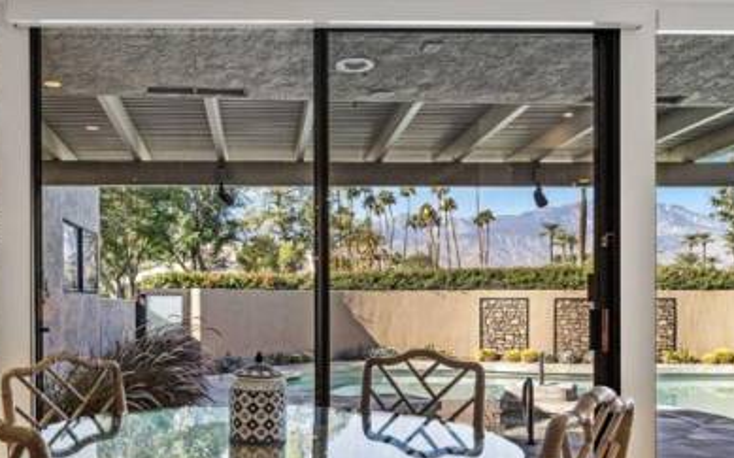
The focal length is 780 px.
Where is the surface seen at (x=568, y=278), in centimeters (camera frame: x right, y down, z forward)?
(93, 25, 386)

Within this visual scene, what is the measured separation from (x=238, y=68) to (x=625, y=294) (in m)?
2.10

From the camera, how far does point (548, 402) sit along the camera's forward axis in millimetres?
3831

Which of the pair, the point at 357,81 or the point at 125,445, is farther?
the point at 357,81

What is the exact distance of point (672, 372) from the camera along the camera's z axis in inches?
173

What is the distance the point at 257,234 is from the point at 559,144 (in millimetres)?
1498

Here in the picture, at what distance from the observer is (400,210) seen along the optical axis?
376 centimetres

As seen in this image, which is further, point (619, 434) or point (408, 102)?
point (408, 102)

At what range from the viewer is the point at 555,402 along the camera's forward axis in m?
3.84

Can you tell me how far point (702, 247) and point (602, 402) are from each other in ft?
10.6

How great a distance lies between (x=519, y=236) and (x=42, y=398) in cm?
230

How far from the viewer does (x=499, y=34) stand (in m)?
3.85

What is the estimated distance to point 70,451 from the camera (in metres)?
1.96

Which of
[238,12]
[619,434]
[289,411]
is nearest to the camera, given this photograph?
[619,434]

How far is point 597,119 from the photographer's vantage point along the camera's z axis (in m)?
3.92

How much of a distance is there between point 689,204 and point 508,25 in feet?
4.88

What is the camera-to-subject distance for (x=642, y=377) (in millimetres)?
3737

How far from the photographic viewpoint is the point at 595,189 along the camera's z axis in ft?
12.8

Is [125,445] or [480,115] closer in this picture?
[125,445]

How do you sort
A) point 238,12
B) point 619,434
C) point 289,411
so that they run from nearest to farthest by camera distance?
point 619,434
point 289,411
point 238,12

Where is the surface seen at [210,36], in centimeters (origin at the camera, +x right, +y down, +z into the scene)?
(-74, -89, 365)

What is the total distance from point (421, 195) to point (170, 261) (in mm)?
1243

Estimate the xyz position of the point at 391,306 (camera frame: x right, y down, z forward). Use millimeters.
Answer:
(104, 371, 3718)
